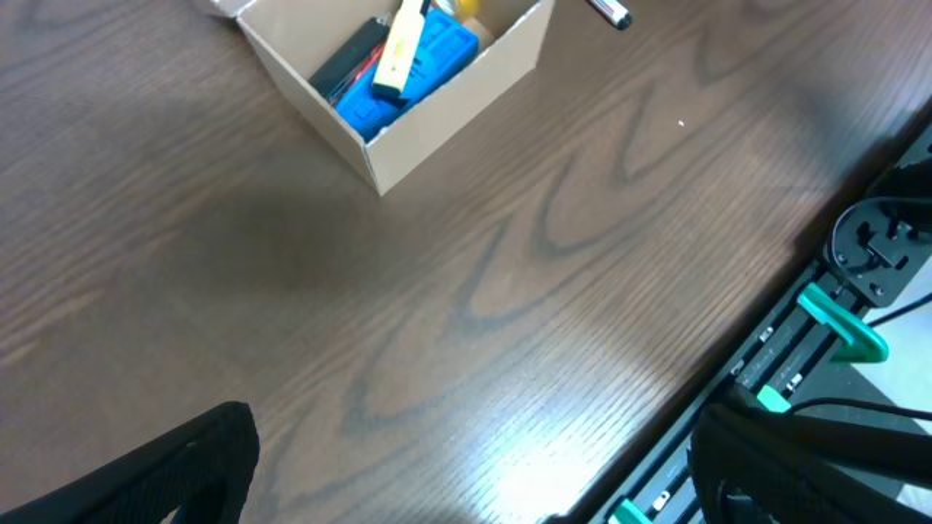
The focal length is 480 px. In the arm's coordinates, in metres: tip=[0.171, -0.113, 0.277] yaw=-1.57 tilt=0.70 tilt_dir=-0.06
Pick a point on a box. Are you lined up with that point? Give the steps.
Box: at (296, 29)
Where the gripper would land if lowered vertically: (448, 392)
Gap right in the picture ≈ -0.129 m
Gap up in the picture ≈ 0.279 m
Picture right, in the arm's axes = (cos(yaw), sin(yaw)) = (cos(-1.57), sin(-1.57)) = (0.001, -1.000)
Picture up, in the arm's axes = (-sin(yaw), cos(yaw)) = (1.000, 0.001)
Move = gap right × picture right + gap up × picture up = -0.129 × (0.001, -1.000) + 0.279 × (1.000, 0.001) = (0.279, 0.129) m
Goal = tip + move = (0.171, -0.113) + (0.279, 0.129) = (0.450, 0.016) m
Length of the move = √(0.279² + 0.129²) = 0.307 m
Lined up (within 0.02 m)? 0.307 ≥ 0.02, so no
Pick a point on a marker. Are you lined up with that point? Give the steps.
Marker: at (389, 80)
Where the gripper would land if lowered vertically: (448, 392)
Gap right in the picture ≈ -0.054 m
Gap up in the picture ≈ 0.244 m
Picture right, in the arm's axes = (cos(yaw), sin(yaw)) = (cos(-1.57), sin(-1.57)) = (0.001, -1.000)
Picture up, in the arm's axes = (-sin(yaw), cos(yaw)) = (1.000, 0.001)
Move = gap right × picture right + gap up × picture up = -0.054 × (0.001, -1.000) + 0.244 × (1.000, 0.001) = (0.244, 0.054) m
Goal = tip + move = (0.171, -0.113) + (0.244, 0.054) = (0.415, -0.059) m
Length of the move = √(0.244² + 0.054²) = 0.250 m
Lined up (within 0.02 m)? 0.250 ≥ 0.02, so no
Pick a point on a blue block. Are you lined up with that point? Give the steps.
Blue block: at (447, 45)
Where the gripper would land if lowered vertically: (448, 392)
Gap right in the picture ≈ -0.008 m
Gap up in the picture ≈ 0.295 m
Picture right, in the arm's axes = (cos(yaw), sin(yaw)) = (cos(-1.57), sin(-1.57)) = (0.001, -1.000)
Picture up, in the arm's axes = (-sin(yaw), cos(yaw)) = (1.000, 0.001)
Move = gap right × picture right + gap up × picture up = -0.008 × (0.001, -1.000) + 0.295 × (1.000, 0.001) = (0.295, 0.008) m
Goal = tip + move = (0.171, -0.113) + (0.295, 0.008) = (0.466, -0.105) m
Length of the move = √(0.295² + 0.008²) = 0.295 m
Lined up (within 0.02 m)? 0.295 ≥ 0.02, so no
